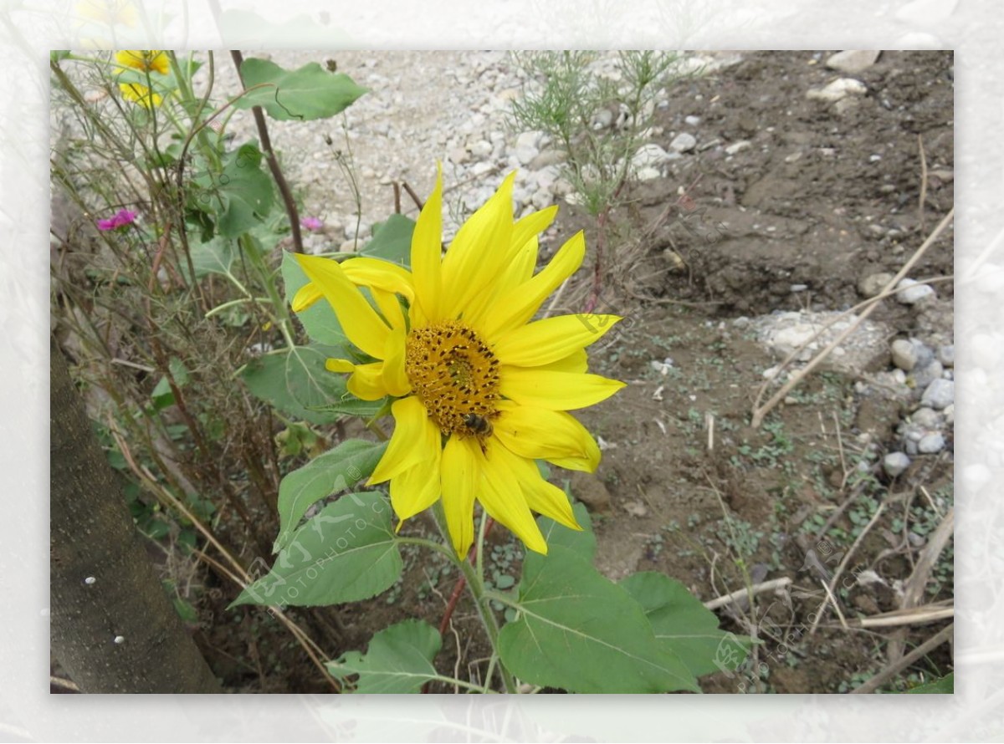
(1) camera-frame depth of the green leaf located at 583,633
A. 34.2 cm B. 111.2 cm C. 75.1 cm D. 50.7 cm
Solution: D. 50.7 cm
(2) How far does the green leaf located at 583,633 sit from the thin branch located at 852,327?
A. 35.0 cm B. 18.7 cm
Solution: A. 35.0 cm
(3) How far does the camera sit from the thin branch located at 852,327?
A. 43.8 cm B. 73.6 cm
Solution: B. 73.6 cm
